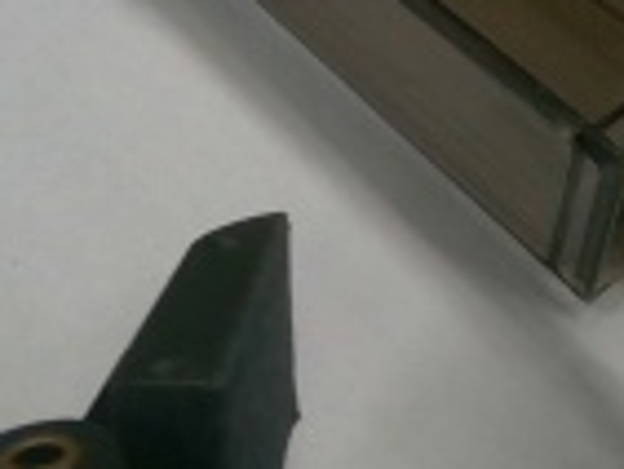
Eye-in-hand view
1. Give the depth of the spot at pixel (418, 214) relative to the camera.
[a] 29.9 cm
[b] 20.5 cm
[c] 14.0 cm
[c]
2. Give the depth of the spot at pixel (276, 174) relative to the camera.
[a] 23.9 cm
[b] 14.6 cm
[b]
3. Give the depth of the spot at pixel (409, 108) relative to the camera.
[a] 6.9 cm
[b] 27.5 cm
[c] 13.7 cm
[c]
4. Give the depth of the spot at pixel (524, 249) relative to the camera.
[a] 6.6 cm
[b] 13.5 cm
[b]
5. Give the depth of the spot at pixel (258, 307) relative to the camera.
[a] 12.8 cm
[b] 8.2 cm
[b]
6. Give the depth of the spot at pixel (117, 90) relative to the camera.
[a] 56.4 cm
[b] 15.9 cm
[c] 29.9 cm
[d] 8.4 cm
[b]
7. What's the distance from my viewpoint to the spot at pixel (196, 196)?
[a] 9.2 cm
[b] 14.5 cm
[b]
